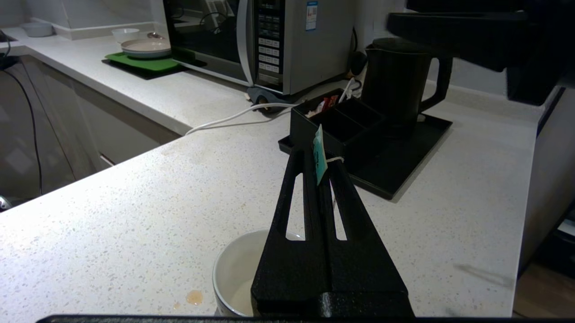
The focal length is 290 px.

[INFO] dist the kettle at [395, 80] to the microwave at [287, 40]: 25.8 cm
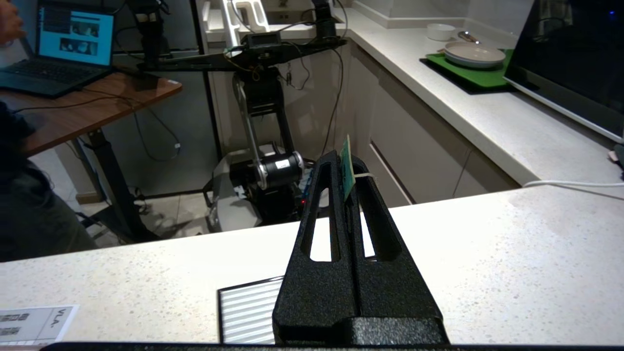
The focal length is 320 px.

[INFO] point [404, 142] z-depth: 113.8 cm
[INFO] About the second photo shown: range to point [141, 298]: 38.3 cm
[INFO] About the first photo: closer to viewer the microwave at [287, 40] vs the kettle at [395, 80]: the kettle
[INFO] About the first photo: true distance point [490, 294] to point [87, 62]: 129.2 cm
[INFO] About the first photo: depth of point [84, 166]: 155.4 cm
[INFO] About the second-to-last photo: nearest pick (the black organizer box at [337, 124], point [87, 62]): the black organizer box at [337, 124]
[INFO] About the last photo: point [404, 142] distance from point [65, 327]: 103.5 cm
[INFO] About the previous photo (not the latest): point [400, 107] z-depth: 59.5 cm
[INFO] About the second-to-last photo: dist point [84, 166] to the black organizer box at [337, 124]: 155.3 cm
